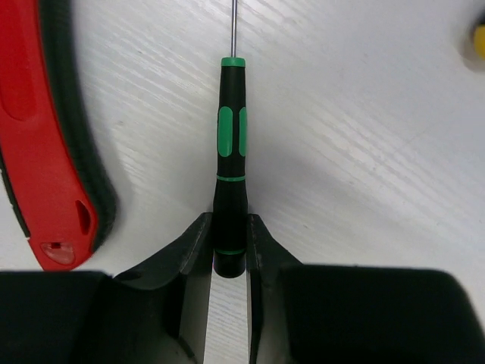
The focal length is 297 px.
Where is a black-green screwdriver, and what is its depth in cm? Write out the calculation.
Pixel: (231, 145)
Opposite edges: (217, 138), (246, 139)
Size in the image = √((246 - 217)² + (139 - 138)²) = 29 px
Actual size ≈ 1.2 cm
Depth = focal length · actual size / size in the image = 297 · 1.2 / 29 = 12.3 cm
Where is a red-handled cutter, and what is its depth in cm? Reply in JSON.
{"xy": [46, 137], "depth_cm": 11.0}
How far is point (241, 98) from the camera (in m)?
0.122
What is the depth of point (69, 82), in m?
0.118
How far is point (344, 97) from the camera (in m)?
0.131
